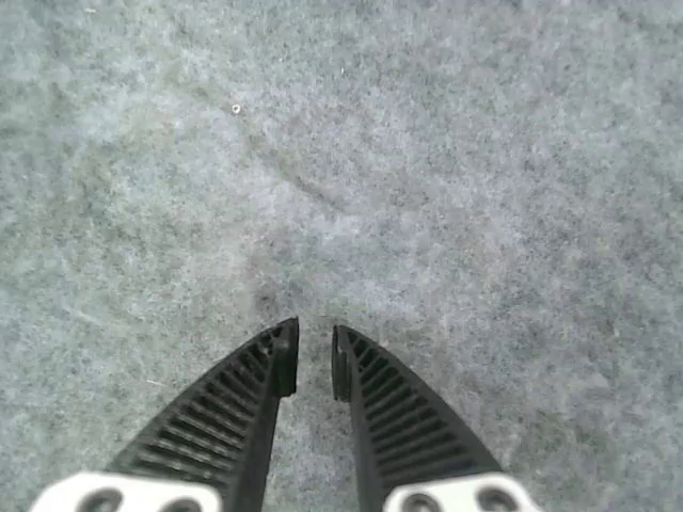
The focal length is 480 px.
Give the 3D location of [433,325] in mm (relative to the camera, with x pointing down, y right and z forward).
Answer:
(20, 24, 140)

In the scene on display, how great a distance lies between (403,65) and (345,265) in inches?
2.57

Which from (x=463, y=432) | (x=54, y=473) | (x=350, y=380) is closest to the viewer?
(x=463, y=432)

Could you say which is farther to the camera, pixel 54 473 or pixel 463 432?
pixel 54 473

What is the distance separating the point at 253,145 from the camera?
14.6 cm

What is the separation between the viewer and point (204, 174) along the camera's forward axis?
0.144 m

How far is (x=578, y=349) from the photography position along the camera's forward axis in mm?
141

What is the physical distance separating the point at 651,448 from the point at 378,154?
117 mm

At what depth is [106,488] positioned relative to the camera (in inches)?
2.77

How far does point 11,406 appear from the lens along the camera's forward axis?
13.5 cm

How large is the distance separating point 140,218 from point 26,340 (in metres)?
0.047

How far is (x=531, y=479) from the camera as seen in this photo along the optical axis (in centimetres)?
13.6

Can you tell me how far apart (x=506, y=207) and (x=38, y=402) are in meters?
0.146

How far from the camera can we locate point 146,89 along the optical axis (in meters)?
0.147

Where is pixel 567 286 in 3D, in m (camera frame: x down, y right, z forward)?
(0.009, 0.064, 0.143)

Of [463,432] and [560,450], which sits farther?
[560,450]

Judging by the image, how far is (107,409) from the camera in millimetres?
136

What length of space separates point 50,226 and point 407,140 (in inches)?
4.27

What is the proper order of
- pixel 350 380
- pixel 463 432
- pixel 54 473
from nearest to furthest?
1. pixel 463 432
2. pixel 350 380
3. pixel 54 473

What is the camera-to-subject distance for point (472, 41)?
0.500 feet

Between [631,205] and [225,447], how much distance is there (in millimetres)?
133

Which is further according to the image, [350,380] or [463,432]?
[350,380]

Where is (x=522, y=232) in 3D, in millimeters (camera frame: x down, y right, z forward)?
(-8, 51, 145)
